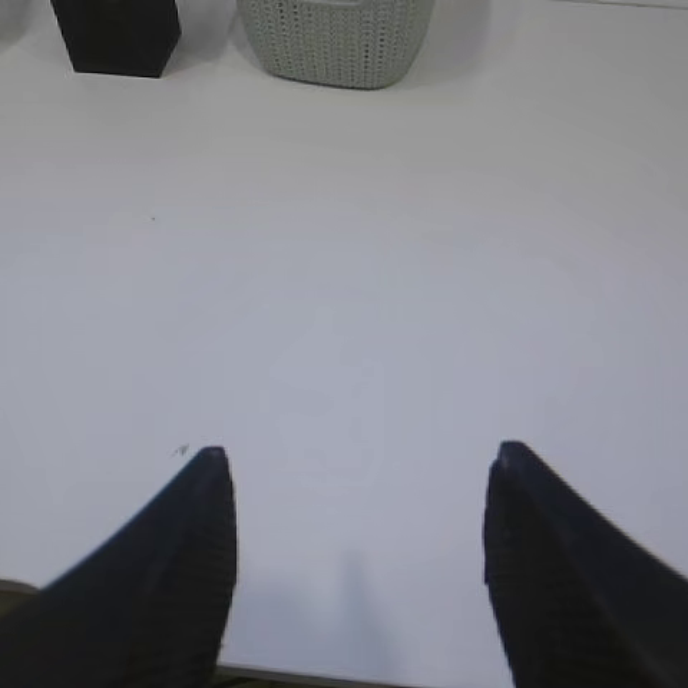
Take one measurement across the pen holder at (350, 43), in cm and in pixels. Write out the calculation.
True size ≈ 13.2 cm
Edges: (251, 44), (420, 44)
Size in the image = 420 - 251 = 169 px
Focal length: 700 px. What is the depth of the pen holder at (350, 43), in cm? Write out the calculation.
Distance from the camera = focal length * true size / size in the image = 700 * 13.2 / 169 = 54.7 cm
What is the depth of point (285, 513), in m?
0.343
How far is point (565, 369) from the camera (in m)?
0.397
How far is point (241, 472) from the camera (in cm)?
35.6
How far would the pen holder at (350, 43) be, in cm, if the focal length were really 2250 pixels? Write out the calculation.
Distance from the camera = focal length * true size / size in the image = 2250 * 13.2 / 169 = 175.7 cm
